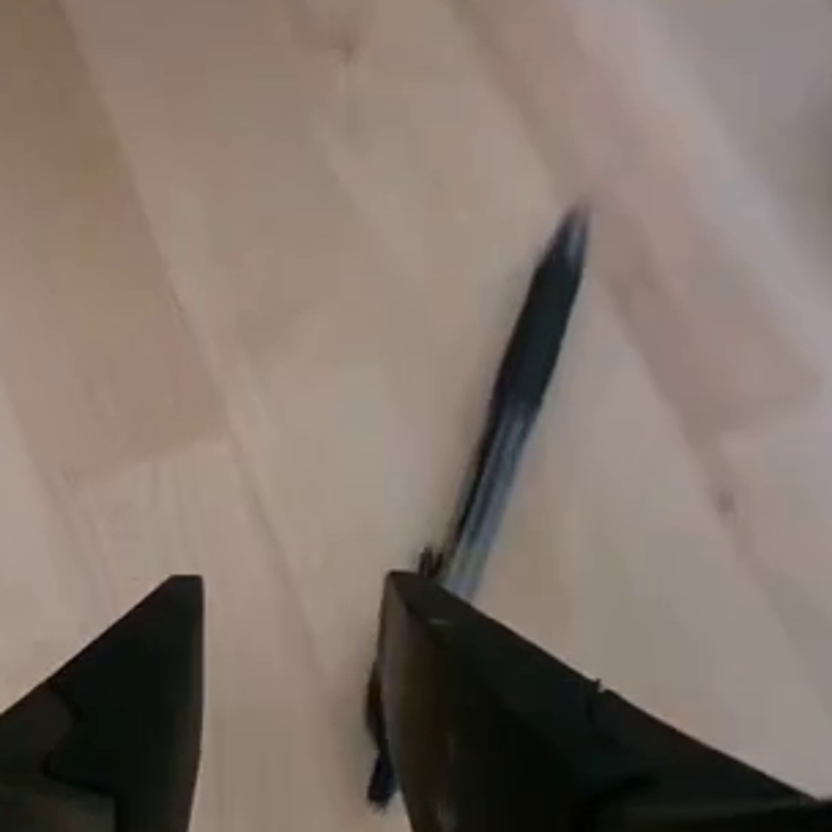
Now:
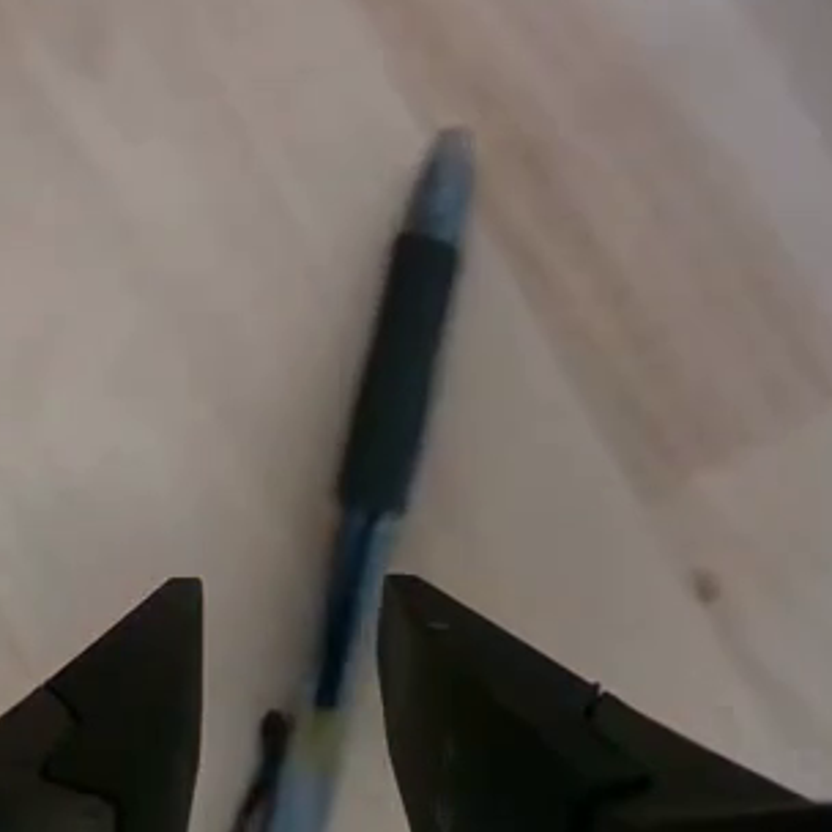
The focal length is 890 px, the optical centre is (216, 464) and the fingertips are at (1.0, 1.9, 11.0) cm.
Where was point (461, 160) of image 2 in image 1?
[581, 226]
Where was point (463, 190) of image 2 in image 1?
[582, 243]
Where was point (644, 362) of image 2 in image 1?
[689, 355]
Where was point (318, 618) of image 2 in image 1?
[467, 483]
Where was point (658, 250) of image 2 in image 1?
[698, 295]
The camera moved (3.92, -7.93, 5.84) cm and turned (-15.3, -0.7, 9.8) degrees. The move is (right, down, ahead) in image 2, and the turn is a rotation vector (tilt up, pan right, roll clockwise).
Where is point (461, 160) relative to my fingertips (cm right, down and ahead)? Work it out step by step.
Same point in image 1: (581, 226)
Lens distortion: small
With the camera's turn undone = (581, 226) rotated by (15.3, 0.7, -9.8) degrees = (568, -128)
Shift in y = -128 - 160 = -288 px
Pixels from centre = -128 - 464 = -592 px
Depth = (focal length * move down - pixels from centre * move ahead) / shift = (890 * (-7.93) - (-592) * 5.84) / (-288) = (-7057.7 - (-3457.28)) / (-288) = -3600.42 / (-288) = 12.5 cm
Right of the camera = (x - centre x) * depth / focal length = (461 - 216) * 12.5 / 890 = 3.4 cm
Down from the camera = (y - centre y) * depth / focal length = (160 - 464) * 12.5 / 890 = -4.3 cm
Offset = (right, down, depth) - fingertips = (3.4, -4.3, 12.5) - (1.0, 1.9, 11.0) = (2.4, -6.2, 1.5) cm
Between the fingers? no
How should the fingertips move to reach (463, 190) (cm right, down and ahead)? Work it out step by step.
Same point in image 1: (582, 243)
Lens distortion: small
With the camera's turn undone = (582, 243) rotated by (15.3, 0.7, -9.8) degrees = (570, -107)
Shift in y = -107 - 190 = -297 px
Pixels from centre = -107 - 464 = -571 px
Depth = (focal length * move down - pixels from centre * move ahead) / shift = (890 * (-7.93) - (-571) * 5.84) / (-297) = (-7057.7 - (-3334.64)) / (-297) = -3723.06 / (-297) = 12.5 cm
Right of the camera = (x - centre x) * depth / focal length = (463 - 216) * 12.5 / 890 = 3.5 cm
Down from the camera = (y - centre y) * depth / focal length = (190 - 464) * 12.5 / 890 = -3.8 cm
Offset = (right, down, depth) - fingertips = (3.5, -3.8, 12.5) - (1.0, 1.9, 11.0) = (2.5, -5.7, 1.5) cm
Between the fingers? no
